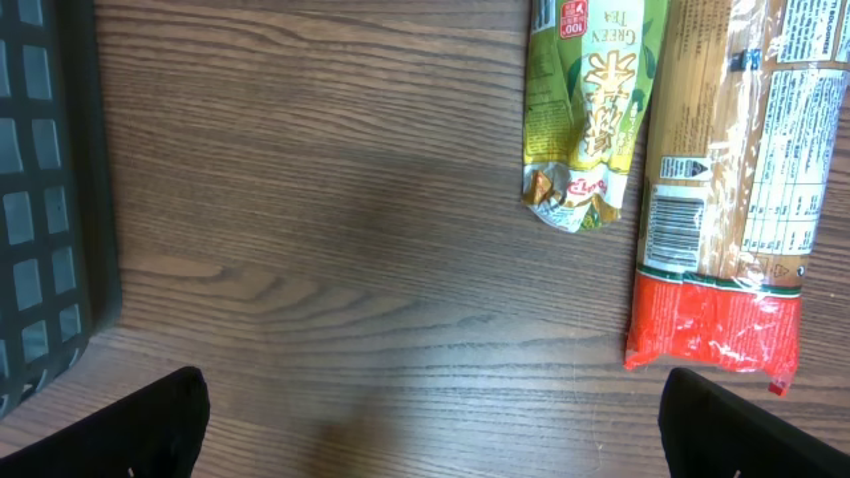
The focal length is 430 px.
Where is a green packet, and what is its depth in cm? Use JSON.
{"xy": [598, 37], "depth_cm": 18.6}
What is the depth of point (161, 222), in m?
0.30
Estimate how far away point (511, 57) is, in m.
0.24
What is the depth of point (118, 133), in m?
0.28
